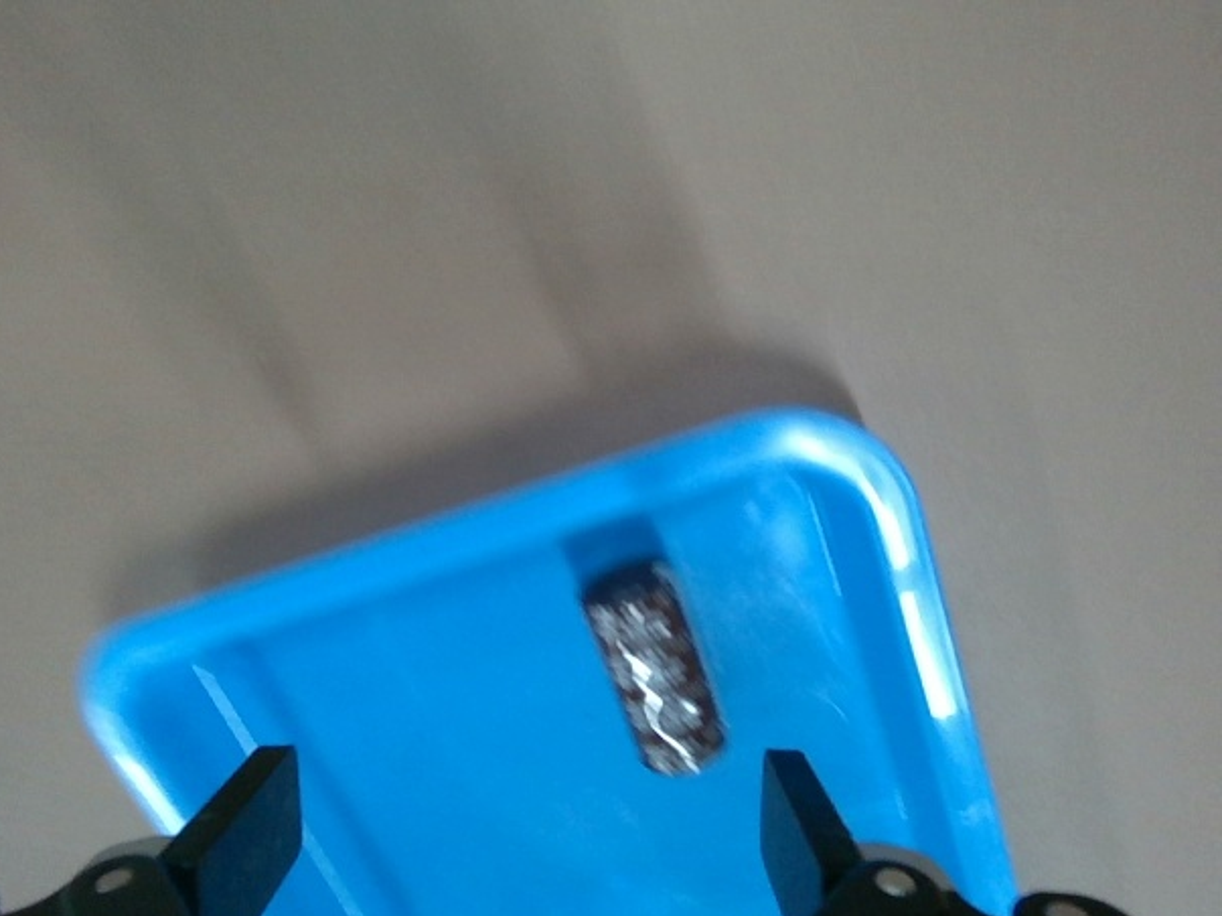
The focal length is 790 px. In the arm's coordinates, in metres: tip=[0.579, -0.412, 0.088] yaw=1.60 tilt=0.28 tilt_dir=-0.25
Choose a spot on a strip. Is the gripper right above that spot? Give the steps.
Strip: at (653, 675)
Where the gripper would land: (568, 591)
Offset right in the image ≈ 0.026 m
Offset up in the image ≈ -0.012 m
Image right, in the arm's axes = (cos(yaw), sin(yaw)) = (cos(1.60), sin(1.60)) = (-0.029, 1.000)
Image up, in the arm's axes = (-sin(yaw), cos(yaw)) = (-1.000, -0.029)
Move = offset right · image right + offset up · image up = 0.026 · (-0.029, 1.000) + (-0.012) · (-1.000, -0.029) = (0.011, 0.026) m
Target = tip + move = (0.579, -0.412) + (0.011, 0.026) = (0.590, -0.386) m
Length of the move = √(0.011² + 0.026²) = 0.028 m
Lined up (within 0.02 m)? 0.028 ≥ 0.02, so no
